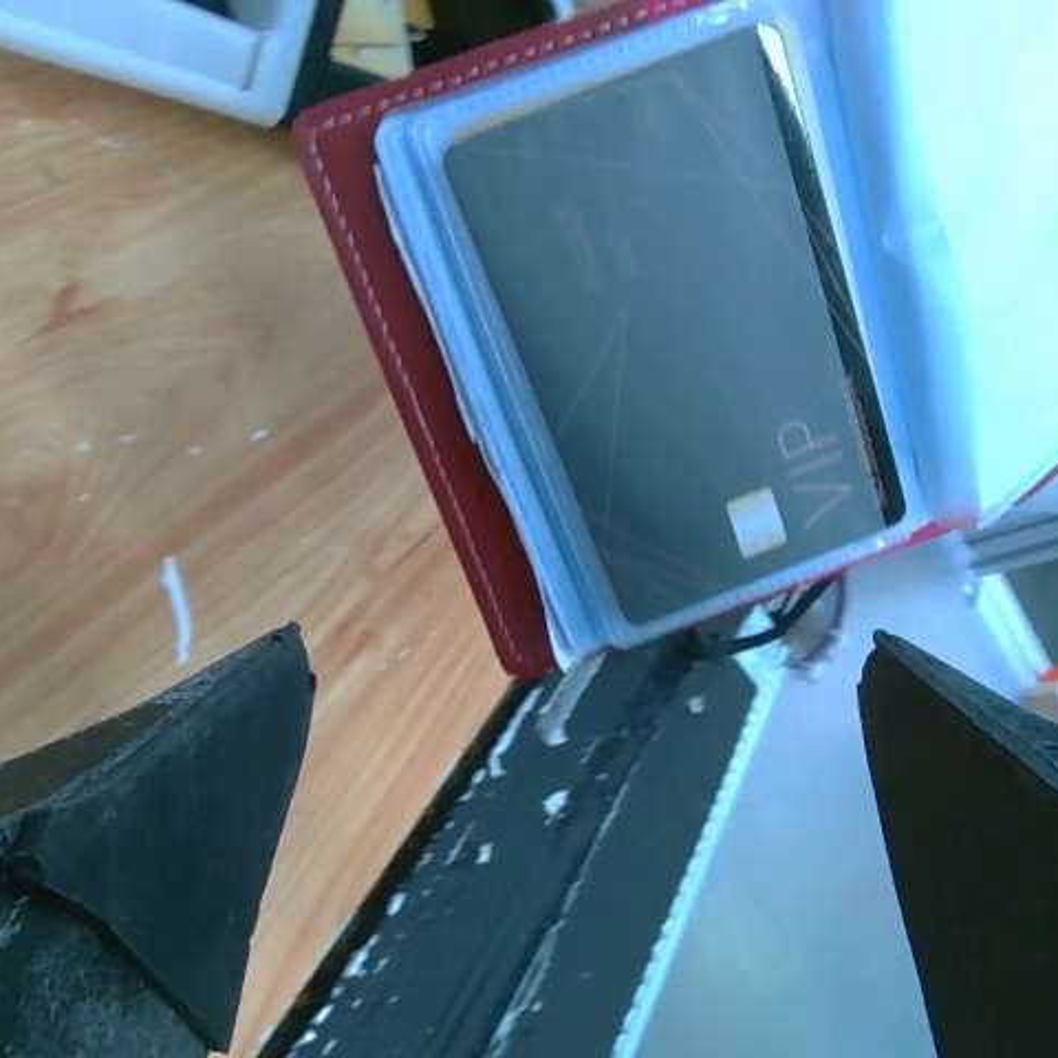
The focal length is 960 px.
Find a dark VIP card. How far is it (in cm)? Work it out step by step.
Pixel: (638, 197)
Edges: (600, 88), (782, 570)
Size in pixels = √((782 − 600)² + (570 − 88)²) = 515 px
Actual size ≈ 8.3 cm
Depth = focal length × actual size ÷ size in pixels = 960 × 8.3 ÷ 515 = 15.5 cm
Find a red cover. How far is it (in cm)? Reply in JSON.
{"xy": [333, 131], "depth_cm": 14.3}
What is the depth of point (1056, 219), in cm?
16.1
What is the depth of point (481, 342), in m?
0.148
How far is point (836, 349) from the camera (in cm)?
15.5
